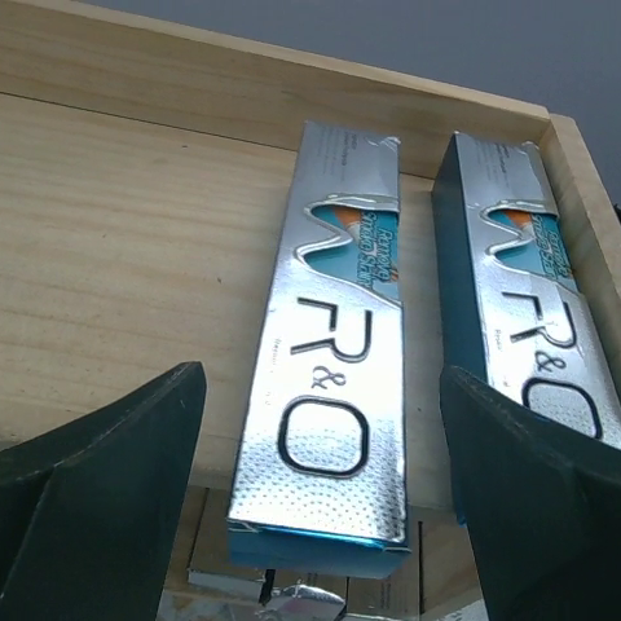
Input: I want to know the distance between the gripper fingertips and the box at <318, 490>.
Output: 33 millimeters
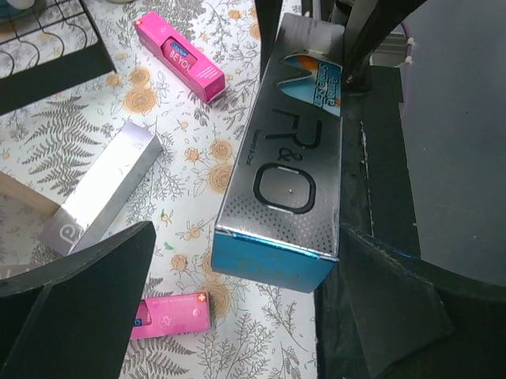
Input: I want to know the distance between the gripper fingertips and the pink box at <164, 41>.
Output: 383 millimeters
